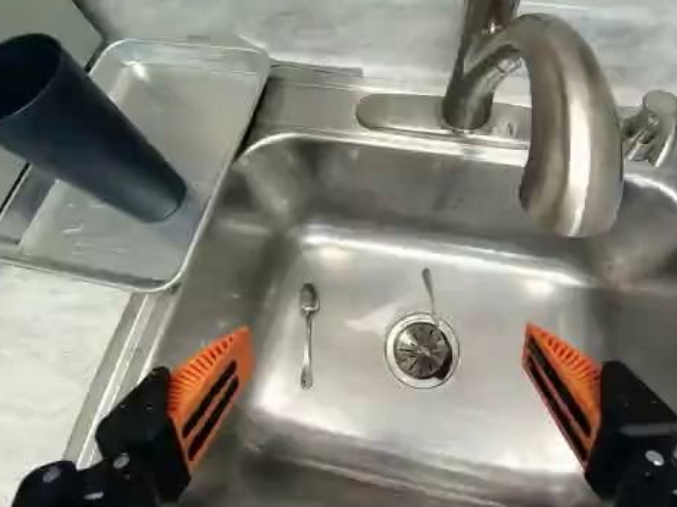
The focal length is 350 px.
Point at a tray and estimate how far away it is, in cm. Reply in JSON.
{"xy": [190, 97], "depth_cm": 45.5}
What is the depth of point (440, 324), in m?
0.56
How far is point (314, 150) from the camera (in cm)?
44.5
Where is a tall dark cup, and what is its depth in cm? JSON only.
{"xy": [30, 75], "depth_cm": 27.2}
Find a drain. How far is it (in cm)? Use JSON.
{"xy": [421, 346], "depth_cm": 54.9}
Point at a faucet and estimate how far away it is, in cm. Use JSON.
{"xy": [575, 169], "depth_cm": 17.3}
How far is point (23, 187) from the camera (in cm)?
38.3
